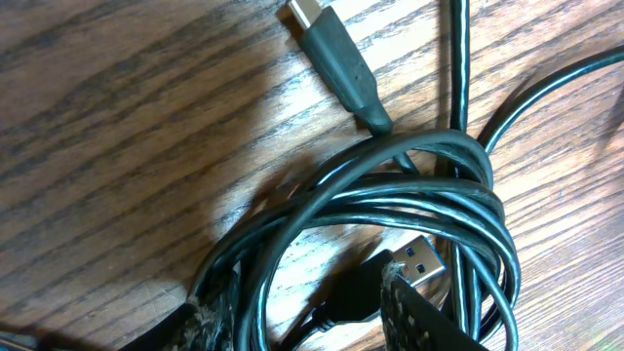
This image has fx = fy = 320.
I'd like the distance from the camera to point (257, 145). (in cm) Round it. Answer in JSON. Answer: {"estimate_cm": 8}
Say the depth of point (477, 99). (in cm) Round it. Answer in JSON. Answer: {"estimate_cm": 10}
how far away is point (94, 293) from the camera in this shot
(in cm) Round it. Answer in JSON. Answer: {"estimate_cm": 9}
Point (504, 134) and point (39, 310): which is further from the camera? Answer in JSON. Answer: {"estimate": "point (504, 134)"}
